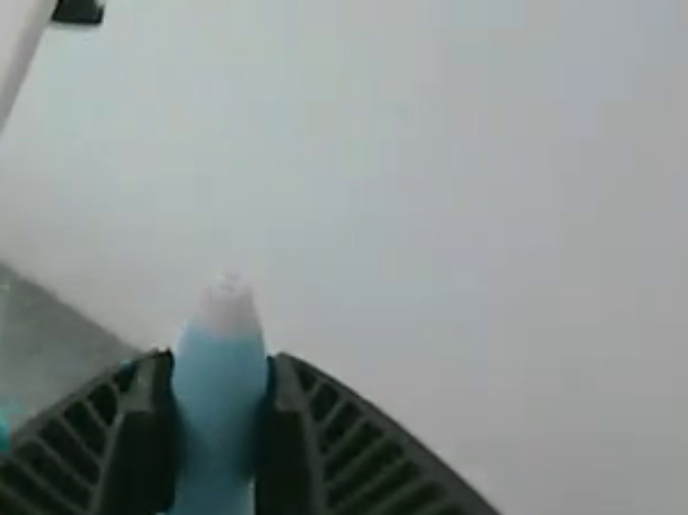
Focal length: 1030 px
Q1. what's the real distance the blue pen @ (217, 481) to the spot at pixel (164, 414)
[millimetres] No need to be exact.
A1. 12

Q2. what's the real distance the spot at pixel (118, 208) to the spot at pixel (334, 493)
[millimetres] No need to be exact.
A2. 467

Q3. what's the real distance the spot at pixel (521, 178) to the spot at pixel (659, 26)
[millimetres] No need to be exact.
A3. 83

